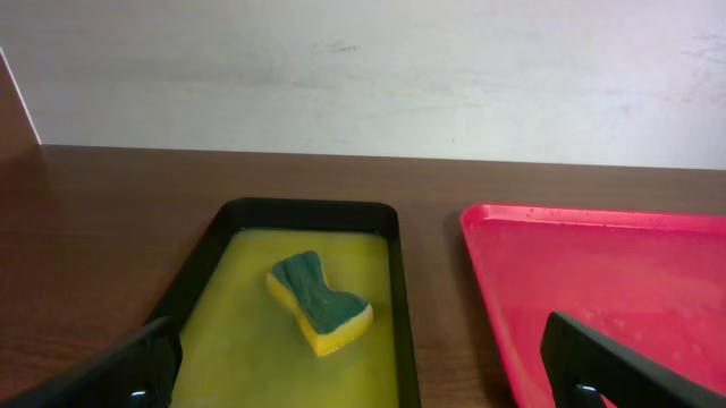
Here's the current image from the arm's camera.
Nearer to the end effector: the red tray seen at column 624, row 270 or the yellow-and-green sponge? -> the yellow-and-green sponge
